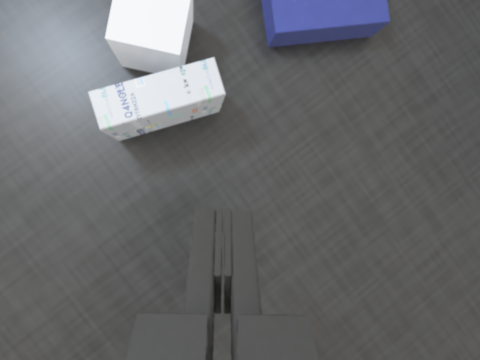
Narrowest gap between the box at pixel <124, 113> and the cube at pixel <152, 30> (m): 0.008 m
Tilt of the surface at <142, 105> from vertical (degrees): 90°
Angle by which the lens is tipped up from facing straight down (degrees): 9°
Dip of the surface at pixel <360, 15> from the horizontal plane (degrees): 0°
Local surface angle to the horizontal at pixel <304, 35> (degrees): 90°
